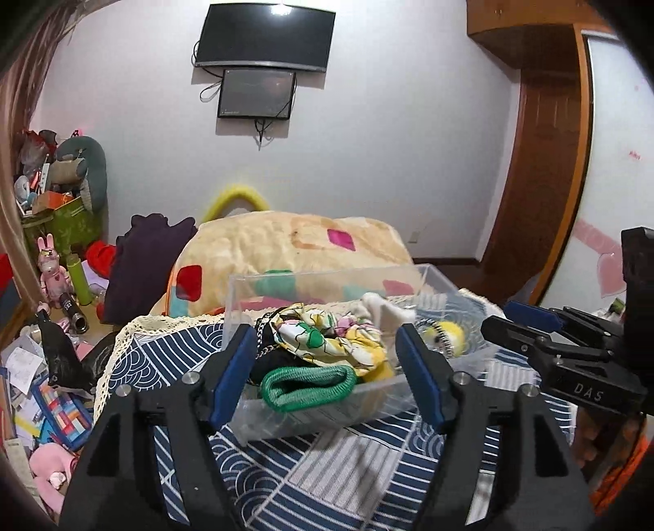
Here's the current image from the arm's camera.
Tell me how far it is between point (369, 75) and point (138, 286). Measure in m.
1.570 metres
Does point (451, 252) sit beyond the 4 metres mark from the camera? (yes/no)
No
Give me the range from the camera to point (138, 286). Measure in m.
0.493 metres
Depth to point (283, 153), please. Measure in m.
1.335 metres
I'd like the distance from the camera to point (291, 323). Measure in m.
0.169 metres
